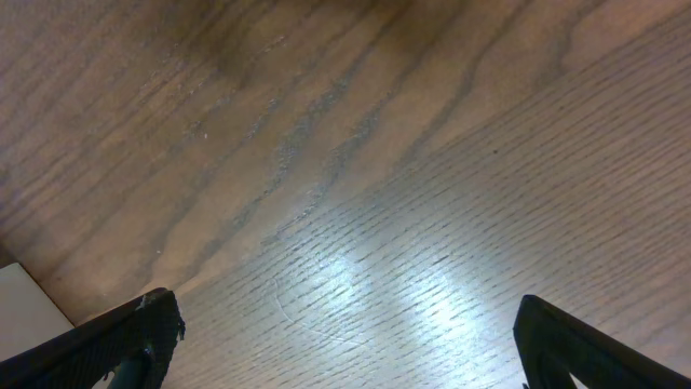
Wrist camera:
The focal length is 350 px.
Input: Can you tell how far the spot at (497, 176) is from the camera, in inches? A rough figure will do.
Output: Approximately 6 in.
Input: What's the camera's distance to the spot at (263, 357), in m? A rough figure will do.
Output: Close to 0.20 m.
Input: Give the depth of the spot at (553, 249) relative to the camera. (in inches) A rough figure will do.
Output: Roughly 7 in from the viewpoint.
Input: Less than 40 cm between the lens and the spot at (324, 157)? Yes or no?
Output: yes
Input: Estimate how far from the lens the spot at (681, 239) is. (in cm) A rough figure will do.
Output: Roughly 17 cm from the viewpoint.
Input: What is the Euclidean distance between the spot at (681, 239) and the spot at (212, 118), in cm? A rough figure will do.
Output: The distance is about 23 cm.
